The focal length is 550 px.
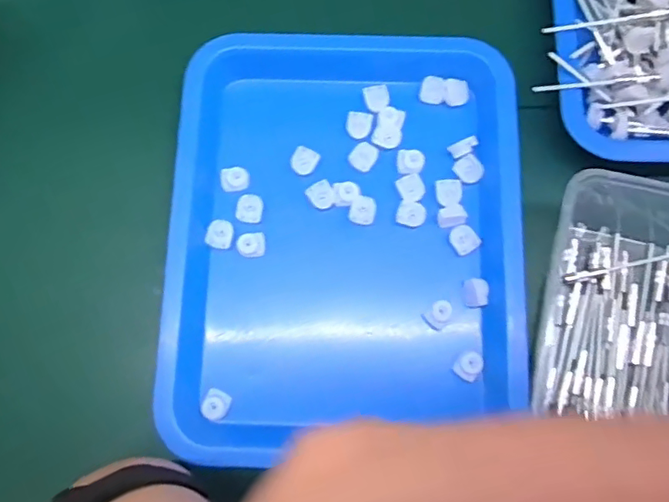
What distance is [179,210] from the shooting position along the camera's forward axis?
0.36m

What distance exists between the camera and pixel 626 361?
1.151 feet

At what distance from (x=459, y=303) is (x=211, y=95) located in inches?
8.63

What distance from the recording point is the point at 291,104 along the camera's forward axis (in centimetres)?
38.8

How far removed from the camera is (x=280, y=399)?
1.197ft

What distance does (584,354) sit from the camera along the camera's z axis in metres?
0.35

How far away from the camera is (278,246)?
380 millimetres

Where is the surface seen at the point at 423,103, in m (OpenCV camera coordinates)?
(0.064, -0.106, 0.396)

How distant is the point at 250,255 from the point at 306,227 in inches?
1.65

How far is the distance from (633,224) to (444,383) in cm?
17.1

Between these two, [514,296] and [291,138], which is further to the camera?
[291,138]

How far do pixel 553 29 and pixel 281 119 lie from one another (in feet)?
0.64

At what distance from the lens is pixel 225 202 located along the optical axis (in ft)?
1.25

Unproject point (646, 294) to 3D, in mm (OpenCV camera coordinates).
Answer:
(206, 29, 362)

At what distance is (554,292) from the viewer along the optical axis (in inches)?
14.11

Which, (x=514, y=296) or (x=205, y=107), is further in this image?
(x=205, y=107)

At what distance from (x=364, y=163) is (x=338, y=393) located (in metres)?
0.16

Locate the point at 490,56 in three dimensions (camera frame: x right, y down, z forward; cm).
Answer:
(10.7, -13.3, 37.6)

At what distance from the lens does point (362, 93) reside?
395mm

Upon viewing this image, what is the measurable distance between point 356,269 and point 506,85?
162mm
